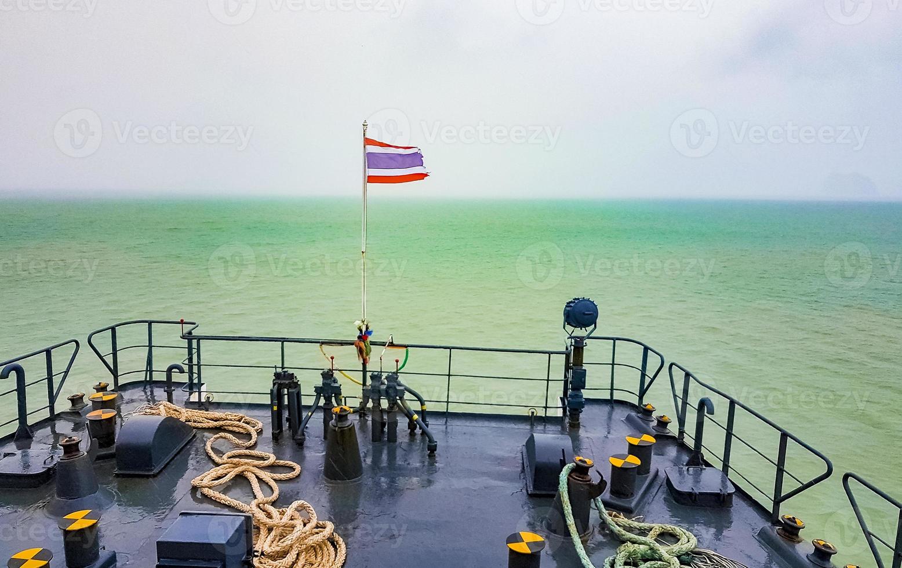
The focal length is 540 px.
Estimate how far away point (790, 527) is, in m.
4.812
